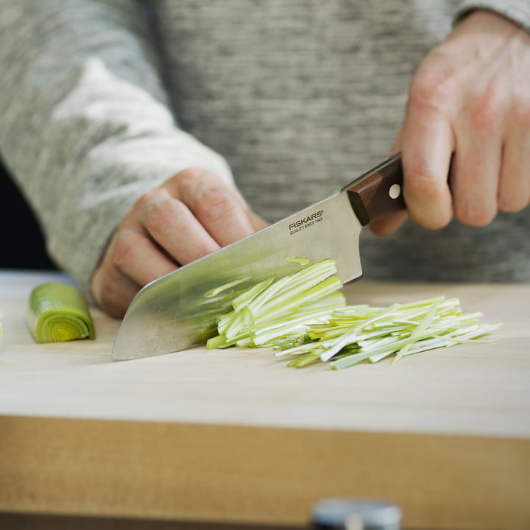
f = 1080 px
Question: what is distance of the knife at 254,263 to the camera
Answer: 61.3 cm

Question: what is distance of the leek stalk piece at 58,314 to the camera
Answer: 61.8 cm

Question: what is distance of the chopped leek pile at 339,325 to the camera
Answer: 59.4 cm

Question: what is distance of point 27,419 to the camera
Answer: 49.5 cm

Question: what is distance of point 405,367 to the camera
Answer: 55.2 cm

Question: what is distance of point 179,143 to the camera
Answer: 74.6 cm

